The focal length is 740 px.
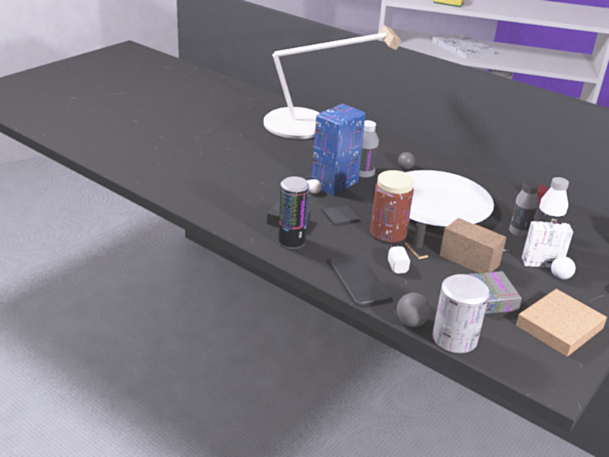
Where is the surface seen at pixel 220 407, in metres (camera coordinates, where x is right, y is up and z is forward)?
(-0.254, -0.540, 2.240)

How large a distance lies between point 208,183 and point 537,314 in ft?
2.457

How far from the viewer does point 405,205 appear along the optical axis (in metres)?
1.424

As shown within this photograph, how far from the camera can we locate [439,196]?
1632mm

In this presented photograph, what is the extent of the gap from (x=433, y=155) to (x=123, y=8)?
2095mm

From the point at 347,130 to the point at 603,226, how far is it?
0.578 metres

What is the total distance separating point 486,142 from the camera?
1.972 metres

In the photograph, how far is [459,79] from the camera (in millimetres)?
1948

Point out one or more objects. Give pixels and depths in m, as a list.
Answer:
- bulb (314,186): 1.598 m
- jar (392,206): 1.420 m

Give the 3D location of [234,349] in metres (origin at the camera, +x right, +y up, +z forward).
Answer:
(-0.233, -0.402, 2.458)

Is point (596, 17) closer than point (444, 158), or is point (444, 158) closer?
point (444, 158)

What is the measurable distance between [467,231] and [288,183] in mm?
349

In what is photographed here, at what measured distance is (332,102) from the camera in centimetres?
224.6

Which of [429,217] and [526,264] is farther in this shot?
[429,217]

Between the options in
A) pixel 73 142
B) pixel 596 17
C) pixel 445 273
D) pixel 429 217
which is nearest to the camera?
pixel 445 273

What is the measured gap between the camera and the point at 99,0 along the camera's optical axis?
3291mm

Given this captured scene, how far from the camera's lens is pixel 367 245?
1.459m

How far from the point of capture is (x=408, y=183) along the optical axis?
1.414m
